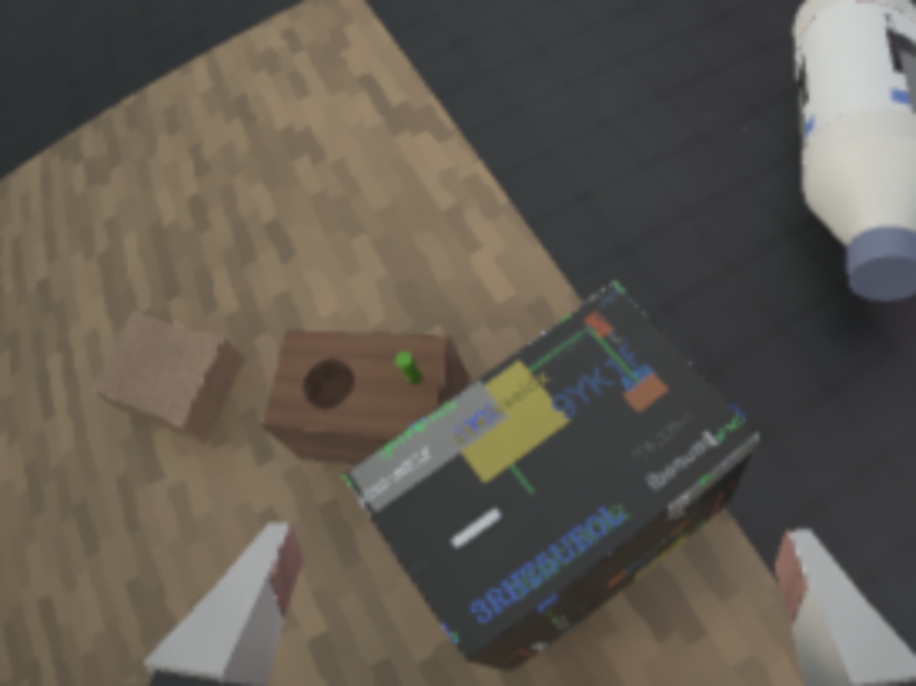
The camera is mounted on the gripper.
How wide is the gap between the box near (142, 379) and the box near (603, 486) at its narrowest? 9.8 cm
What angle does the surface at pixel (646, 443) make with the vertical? 90°
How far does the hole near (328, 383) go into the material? 1.4 cm
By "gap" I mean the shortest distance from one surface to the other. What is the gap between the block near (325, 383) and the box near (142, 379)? 3.6 cm
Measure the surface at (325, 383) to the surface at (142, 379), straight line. 8.6 cm
